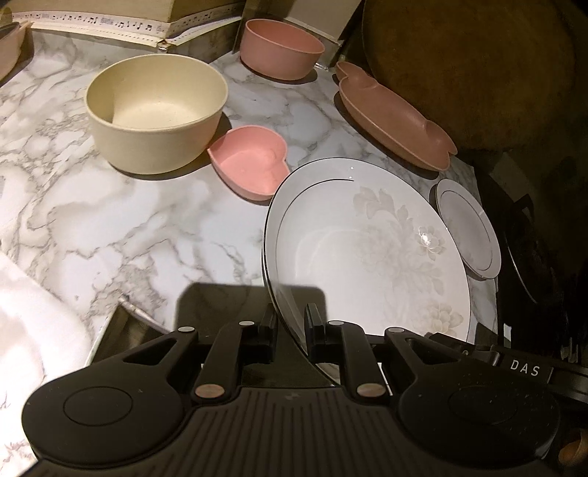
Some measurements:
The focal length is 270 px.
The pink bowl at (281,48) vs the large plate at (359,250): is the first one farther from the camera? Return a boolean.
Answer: True
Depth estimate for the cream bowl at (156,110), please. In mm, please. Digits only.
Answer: 219
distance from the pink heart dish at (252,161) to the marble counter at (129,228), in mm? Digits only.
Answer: 115
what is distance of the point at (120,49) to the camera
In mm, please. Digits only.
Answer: 193
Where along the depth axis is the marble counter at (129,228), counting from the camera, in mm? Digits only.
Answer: 164
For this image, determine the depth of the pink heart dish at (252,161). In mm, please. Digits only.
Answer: 226
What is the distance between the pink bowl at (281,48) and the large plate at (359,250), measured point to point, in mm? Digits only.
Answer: 247
